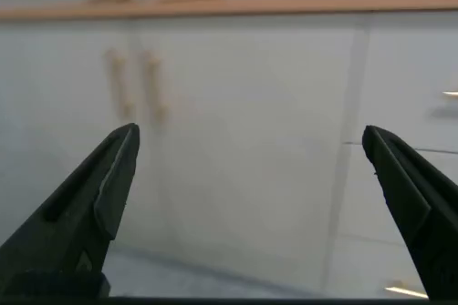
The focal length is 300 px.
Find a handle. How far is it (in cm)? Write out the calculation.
Location: (116, 60)
Edges: (113, 48), (126, 117)
Size in pixels = √((126 - 113)² + (117 - 48)²) = 70 px
True size ≈ 14.9 cm
Depth = focal length · true size / size in pixels = 300 · 14.9 / 70 = 63.9 cm
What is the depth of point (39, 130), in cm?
75.5
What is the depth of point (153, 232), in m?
0.865
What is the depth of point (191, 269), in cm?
91.9
